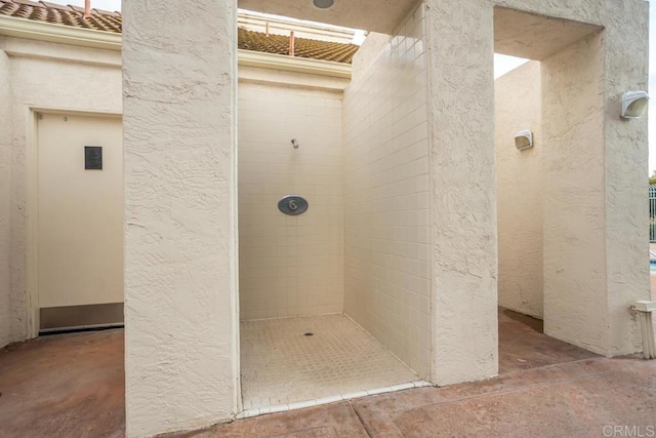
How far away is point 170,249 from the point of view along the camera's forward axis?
2088mm

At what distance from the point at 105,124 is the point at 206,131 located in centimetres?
291

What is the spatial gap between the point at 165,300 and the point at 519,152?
5102 millimetres

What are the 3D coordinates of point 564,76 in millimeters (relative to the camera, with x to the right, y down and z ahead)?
(2613, -1576, 3477)

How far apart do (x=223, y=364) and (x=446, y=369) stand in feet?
5.87

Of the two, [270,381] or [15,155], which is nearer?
[270,381]

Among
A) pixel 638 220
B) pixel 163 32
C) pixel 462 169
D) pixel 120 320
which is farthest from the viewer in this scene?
pixel 120 320

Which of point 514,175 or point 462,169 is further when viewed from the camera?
point 514,175

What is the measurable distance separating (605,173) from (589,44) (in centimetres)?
135

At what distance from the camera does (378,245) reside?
372 cm

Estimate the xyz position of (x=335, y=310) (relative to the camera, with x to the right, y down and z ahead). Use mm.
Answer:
(120, 1430, 4926)

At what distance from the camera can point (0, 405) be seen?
244cm

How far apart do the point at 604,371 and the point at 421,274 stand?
1.83 meters

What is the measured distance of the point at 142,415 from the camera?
2055 millimetres

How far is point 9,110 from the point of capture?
144 inches

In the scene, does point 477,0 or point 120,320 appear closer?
point 477,0

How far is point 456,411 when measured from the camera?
2283 millimetres

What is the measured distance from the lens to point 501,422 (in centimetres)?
216

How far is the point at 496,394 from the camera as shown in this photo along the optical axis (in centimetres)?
250

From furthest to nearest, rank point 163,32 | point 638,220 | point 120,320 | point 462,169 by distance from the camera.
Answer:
point 120,320, point 638,220, point 462,169, point 163,32

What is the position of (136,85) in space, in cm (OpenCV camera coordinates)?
(-124, -87, 205)

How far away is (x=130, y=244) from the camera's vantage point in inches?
80.0

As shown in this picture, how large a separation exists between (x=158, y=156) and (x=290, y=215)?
2.81 m
